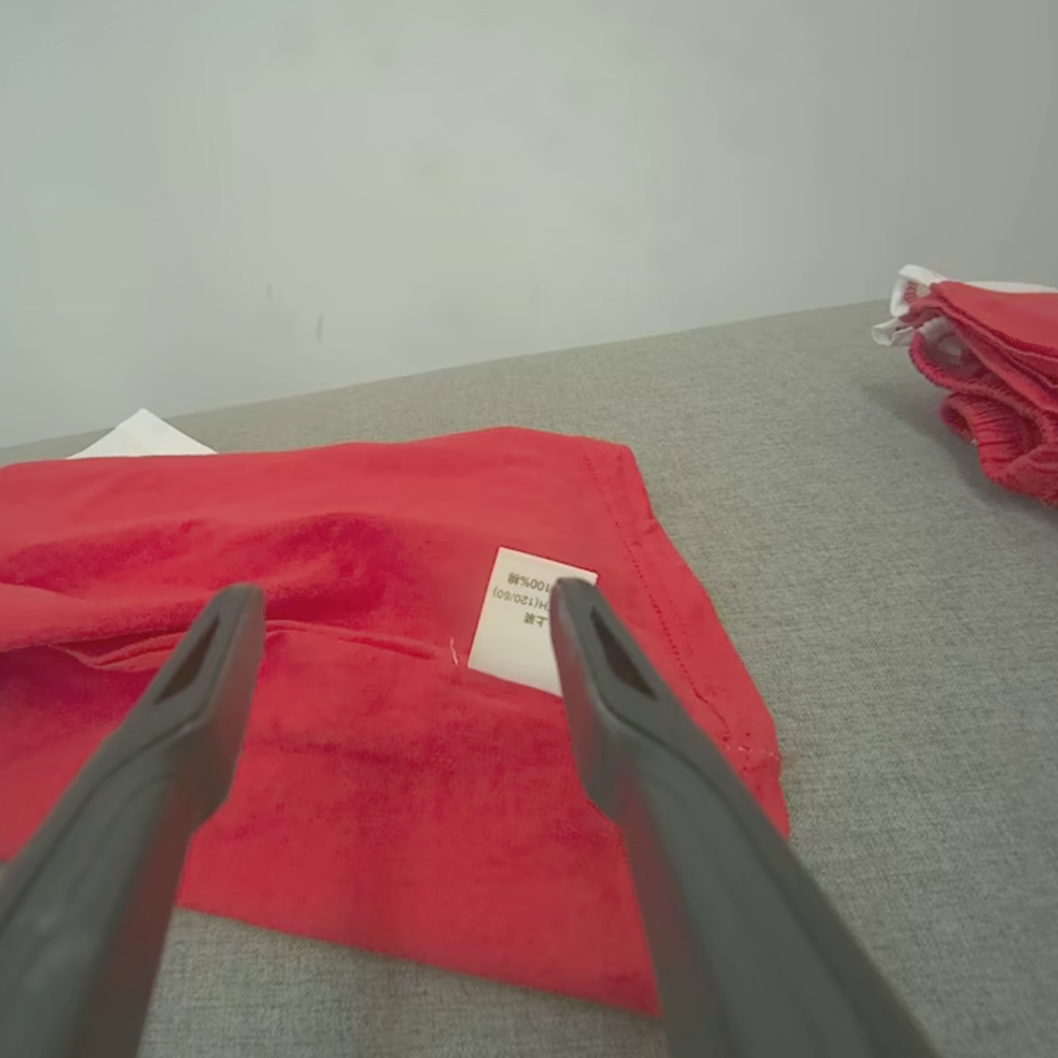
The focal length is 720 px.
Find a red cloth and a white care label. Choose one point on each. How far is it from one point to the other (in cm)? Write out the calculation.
Red cloth: at (407, 839), depth ≈ 17.4 cm
White care label: at (512, 651), depth ≈ 18.1 cm
Offset across the image ≈ 5.2 cm
Depth offset = 18.1 − 17.4 = 0.7 cm
Distance = √(offset across the image² + depth offset²) = √(5.2² + 0.7²) = 5.2 cm
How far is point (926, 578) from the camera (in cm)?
22.3
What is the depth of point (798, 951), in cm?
5.8
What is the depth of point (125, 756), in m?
0.078
